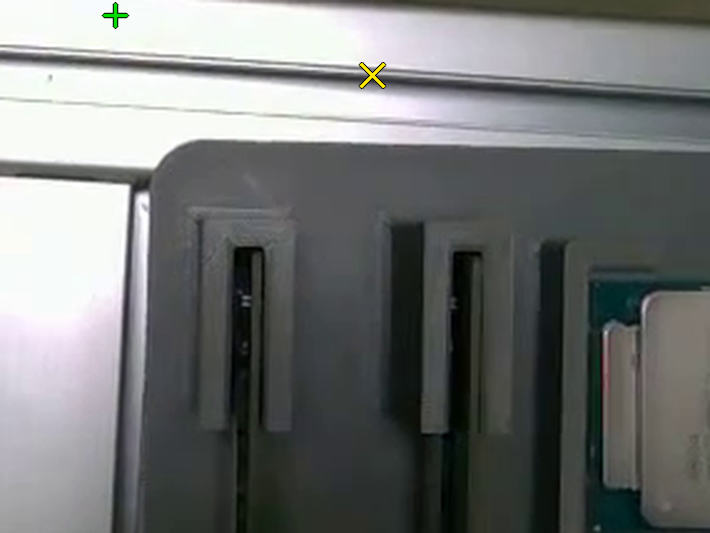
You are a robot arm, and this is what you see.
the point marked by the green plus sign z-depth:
184 millimeters.
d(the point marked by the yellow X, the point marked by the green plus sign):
51 millimeters.
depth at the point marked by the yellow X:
195 millimeters.
